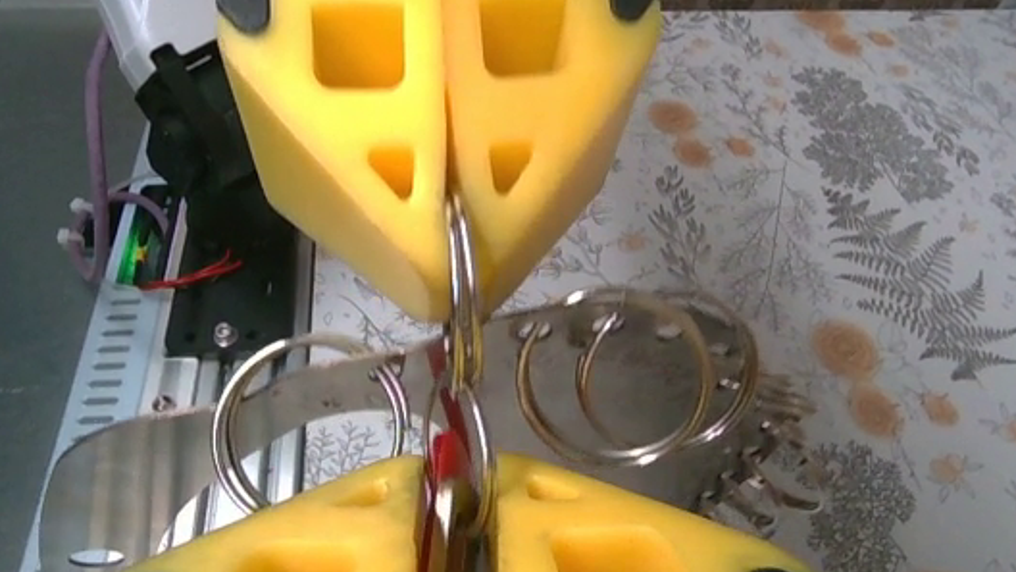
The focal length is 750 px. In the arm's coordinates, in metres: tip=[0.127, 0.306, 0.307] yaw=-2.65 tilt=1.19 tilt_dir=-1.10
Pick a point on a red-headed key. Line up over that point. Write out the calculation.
Red-headed key: at (445, 459)
Spot straight below the gripper: (455, 490)
Offset right in the picture: about -0.002 m
Offset up in the picture: about -0.001 m
Picture right, in the arm's axes = (cos(yaw), sin(yaw)) = (cos(-2.65), sin(-2.65)) = (-0.882, -0.472)
Picture up, in the arm's axes = (-sin(yaw), cos(yaw)) = (0.472, -0.882)
Move = offset right * picture right + offset up * picture up = -0.002 * (-0.882, -0.472) + (-0.001) * (0.472, -0.882) = (0.001, 0.002) m
New position = tip + move = (0.127, 0.306) + (0.001, 0.002) = (0.128, 0.308) m
Length of the move = sqrt(0.001^2 + 0.002^2) = 0.002 m
Lined up to begin with (within 0.02 m)? 0.002 < 0.02, so yes
